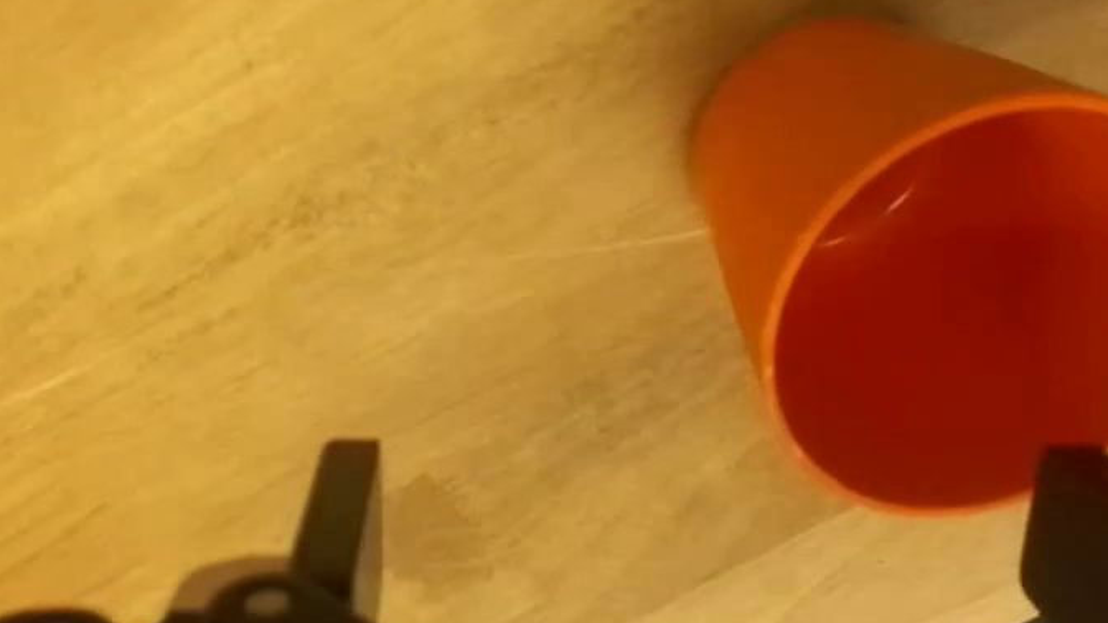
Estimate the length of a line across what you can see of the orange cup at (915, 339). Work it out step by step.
Physical span ~ 7.4 cm
Endpoints: (862, 499), (1008, 61)
Span in the image = sqrt((1008 - 862)**2 + (499 - 61)**2) = 462 px
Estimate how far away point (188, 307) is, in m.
0.268
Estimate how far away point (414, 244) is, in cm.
26.6
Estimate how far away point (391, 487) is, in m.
0.299
